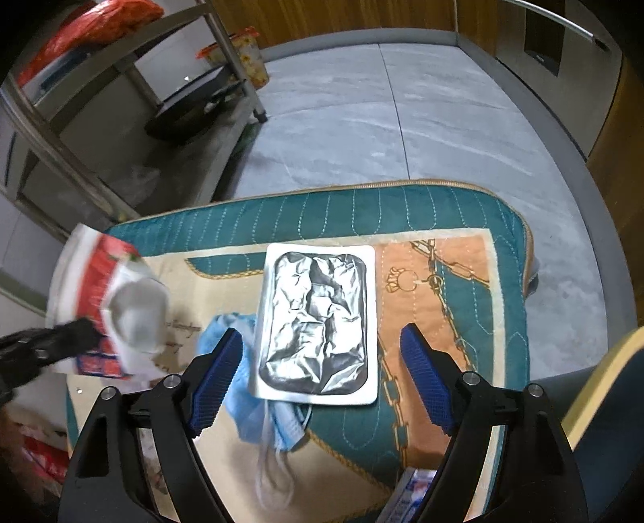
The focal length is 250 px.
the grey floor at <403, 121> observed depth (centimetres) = 54
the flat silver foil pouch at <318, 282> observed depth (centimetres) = 14
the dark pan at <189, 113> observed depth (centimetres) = 49
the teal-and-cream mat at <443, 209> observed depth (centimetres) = 15
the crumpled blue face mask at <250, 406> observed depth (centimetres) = 12
